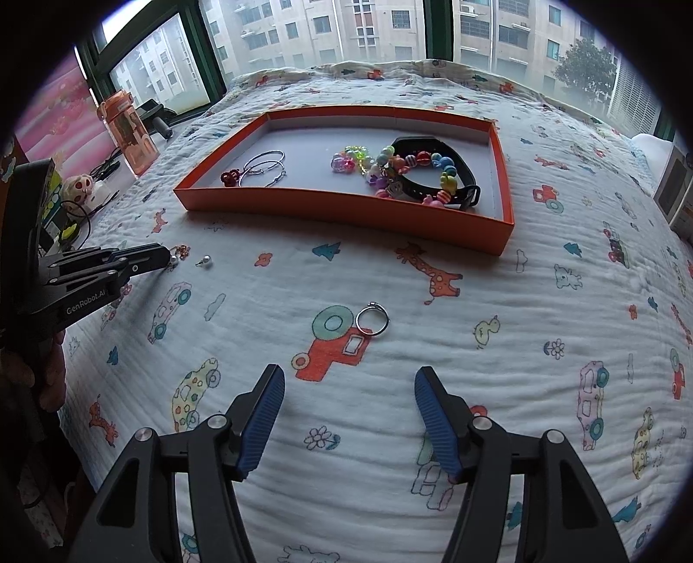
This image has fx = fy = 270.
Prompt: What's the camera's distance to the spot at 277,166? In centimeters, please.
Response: 25.1 centimeters from the camera.

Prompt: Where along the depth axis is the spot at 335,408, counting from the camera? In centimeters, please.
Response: The depth is 12.2 centimeters.

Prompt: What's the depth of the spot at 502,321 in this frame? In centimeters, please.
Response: Maybe 13.4 centimeters.

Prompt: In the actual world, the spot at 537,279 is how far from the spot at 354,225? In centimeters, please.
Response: Just about 13.4 centimeters.

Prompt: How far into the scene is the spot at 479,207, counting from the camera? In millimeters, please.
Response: About 182 millimeters.

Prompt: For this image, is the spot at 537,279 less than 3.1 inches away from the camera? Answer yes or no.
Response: No

